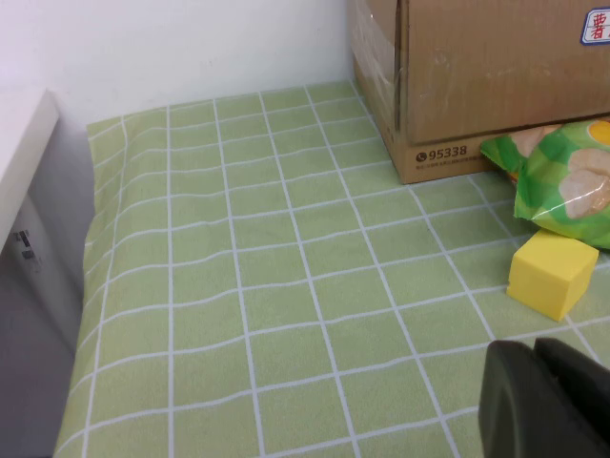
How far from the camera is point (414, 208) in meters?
0.445

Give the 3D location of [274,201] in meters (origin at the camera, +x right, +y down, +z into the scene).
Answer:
(-0.022, -0.028, 0.468)

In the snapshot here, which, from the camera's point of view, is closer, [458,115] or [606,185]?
[606,185]

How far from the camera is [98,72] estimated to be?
59.0 centimetres

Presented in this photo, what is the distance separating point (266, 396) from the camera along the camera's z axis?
330 mm

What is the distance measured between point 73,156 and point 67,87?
83mm

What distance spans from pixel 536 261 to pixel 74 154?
1.653ft

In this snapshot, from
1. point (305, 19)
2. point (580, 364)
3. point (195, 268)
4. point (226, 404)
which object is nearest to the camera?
point (580, 364)

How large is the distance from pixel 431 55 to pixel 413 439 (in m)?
0.244

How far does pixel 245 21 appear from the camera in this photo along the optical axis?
0.577 meters

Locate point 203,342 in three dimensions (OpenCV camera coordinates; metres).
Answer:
(-0.062, 0.066, 0.363)

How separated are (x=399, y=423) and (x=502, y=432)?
224 mm

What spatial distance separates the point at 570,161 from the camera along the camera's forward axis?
0.350 m

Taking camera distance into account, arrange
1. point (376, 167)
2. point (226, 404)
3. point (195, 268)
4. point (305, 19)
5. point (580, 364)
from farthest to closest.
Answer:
point (305, 19) > point (376, 167) > point (195, 268) > point (226, 404) > point (580, 364)

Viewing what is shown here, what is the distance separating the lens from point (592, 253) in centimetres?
34.9

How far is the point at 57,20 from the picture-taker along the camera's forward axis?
554mm

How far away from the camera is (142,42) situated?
57.7cm

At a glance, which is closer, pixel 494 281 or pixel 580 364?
pixel 580 364

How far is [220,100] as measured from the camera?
0.610 m

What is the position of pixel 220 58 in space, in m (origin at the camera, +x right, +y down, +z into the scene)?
(-0.084, -0.184, 0.597)

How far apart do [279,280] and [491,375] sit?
0.971 feet

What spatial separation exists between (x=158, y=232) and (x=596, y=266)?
0.314 meters

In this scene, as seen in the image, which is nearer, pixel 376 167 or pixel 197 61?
pixel 376 167
